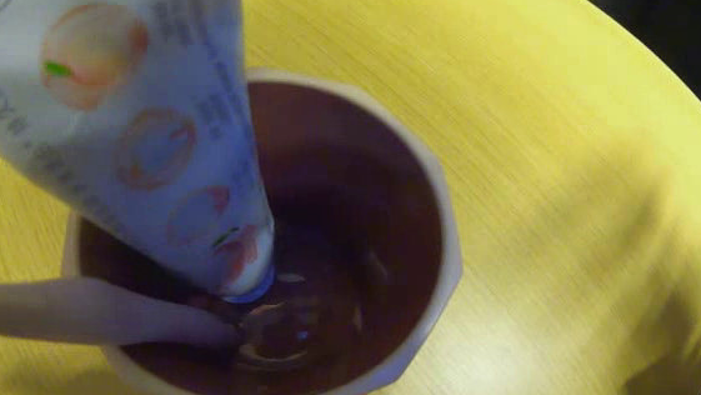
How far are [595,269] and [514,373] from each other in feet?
0.292

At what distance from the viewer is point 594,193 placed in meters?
0.231

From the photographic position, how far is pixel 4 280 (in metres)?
0.146

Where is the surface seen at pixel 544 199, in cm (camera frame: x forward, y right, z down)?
(22.0, 11.7, 0.1)

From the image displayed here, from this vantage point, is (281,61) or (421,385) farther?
(281,61)

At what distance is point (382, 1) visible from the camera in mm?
277

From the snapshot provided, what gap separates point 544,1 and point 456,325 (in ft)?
1.199

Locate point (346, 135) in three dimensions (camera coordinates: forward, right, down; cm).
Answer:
(10.8, -0.1, -1.9)

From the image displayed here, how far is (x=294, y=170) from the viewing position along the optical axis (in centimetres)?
12.6

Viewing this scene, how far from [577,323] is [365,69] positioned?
21.2 cm

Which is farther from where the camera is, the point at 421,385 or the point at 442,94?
the point at 442,94

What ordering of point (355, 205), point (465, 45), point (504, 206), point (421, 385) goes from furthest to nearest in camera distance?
point (465, 45)
point (504, 206)
point (421, 385)
point (355, 205)

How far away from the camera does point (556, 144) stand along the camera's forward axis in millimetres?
242

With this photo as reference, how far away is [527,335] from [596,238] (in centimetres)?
8.7

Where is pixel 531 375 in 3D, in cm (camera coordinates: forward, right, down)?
(17.4, 10.0, 10.1)

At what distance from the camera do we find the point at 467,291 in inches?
7.39

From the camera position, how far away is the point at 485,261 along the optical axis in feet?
0.644

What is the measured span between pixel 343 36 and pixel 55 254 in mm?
232

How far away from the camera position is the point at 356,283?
152 millimetres

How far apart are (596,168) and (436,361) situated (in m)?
0.185

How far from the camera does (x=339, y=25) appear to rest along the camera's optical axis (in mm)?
255

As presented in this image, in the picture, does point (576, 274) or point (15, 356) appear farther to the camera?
point (576, 274)

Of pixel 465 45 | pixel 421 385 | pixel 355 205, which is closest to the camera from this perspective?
pixel 355 205
